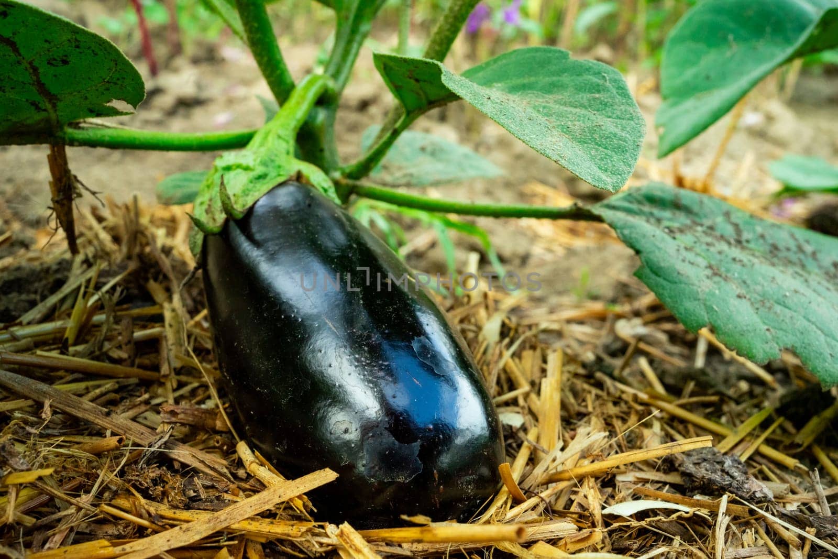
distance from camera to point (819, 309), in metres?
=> about 0.38 metres
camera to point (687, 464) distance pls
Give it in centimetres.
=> about 35 centimetres
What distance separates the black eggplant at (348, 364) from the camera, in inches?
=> about 12 inches
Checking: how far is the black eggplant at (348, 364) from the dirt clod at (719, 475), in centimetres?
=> about 15 centimetres
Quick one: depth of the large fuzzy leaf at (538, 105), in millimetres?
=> about 321 millimetres
